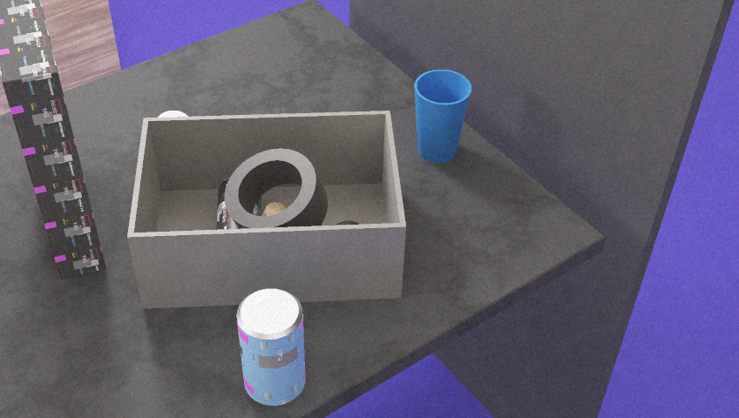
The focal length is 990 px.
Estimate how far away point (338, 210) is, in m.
1.263
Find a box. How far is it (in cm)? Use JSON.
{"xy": [47, 137], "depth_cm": 103.0}
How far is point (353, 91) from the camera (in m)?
1.442
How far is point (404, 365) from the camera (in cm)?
112.1
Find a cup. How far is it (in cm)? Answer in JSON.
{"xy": [440, 117], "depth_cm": 126.8}
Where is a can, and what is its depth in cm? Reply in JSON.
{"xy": [272, 346], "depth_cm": 97.8}
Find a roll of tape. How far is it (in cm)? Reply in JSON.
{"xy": [269, 176], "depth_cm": 116.7}
